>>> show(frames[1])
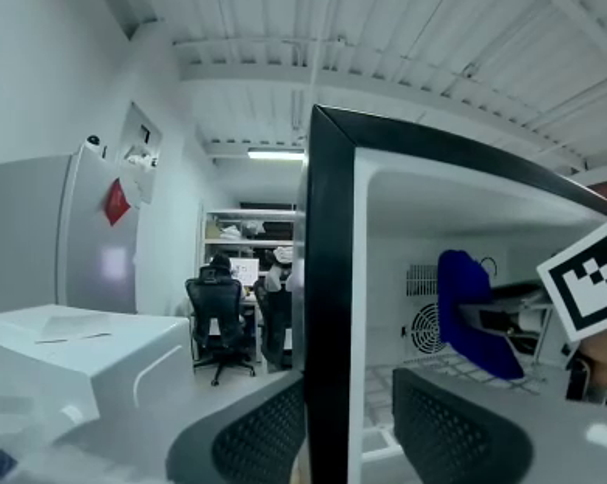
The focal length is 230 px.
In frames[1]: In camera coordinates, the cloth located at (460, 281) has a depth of 22.8 cm.
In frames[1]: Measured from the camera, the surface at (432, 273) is 32.0 cm away.
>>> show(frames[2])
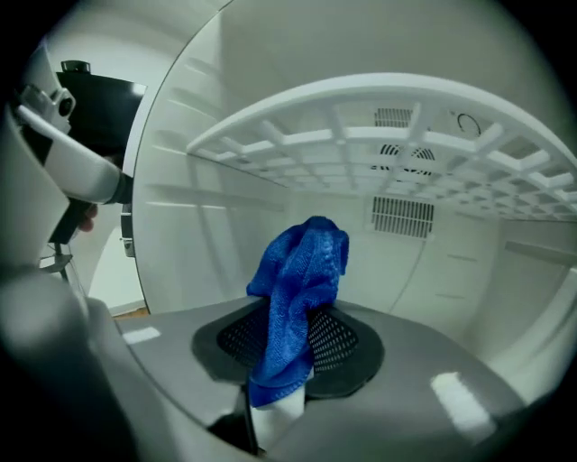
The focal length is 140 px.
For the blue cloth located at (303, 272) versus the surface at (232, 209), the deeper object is the surface at (232, 209).
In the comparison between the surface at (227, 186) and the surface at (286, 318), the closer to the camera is the surface at (286, 318).
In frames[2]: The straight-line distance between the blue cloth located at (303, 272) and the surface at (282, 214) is 14.0 cm.
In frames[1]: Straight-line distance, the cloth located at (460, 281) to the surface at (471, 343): 7.3 cm.
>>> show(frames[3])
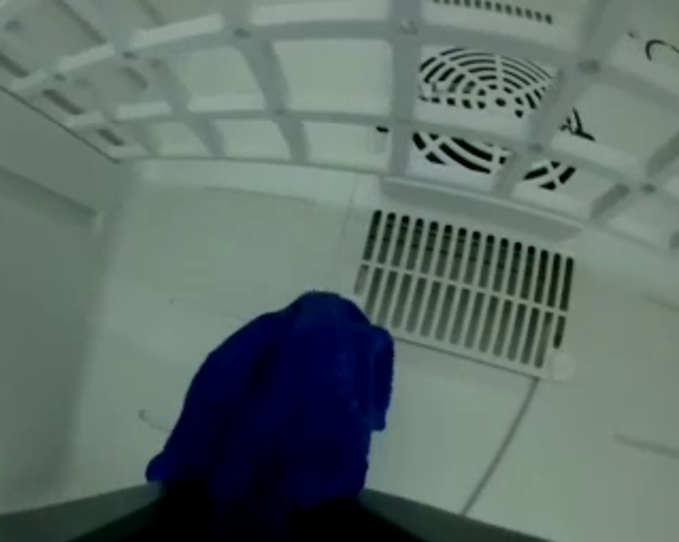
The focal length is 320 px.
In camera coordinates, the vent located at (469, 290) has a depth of 13.2 cm.
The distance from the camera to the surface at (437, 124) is 8.6 cm.
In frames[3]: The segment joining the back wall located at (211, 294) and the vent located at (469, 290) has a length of 11.1 cm.
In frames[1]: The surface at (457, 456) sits 4.6 cm from the camera.
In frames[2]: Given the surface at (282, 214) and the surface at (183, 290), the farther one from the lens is the surface at (282, 214).
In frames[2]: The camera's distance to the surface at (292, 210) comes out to 23.3 cm.
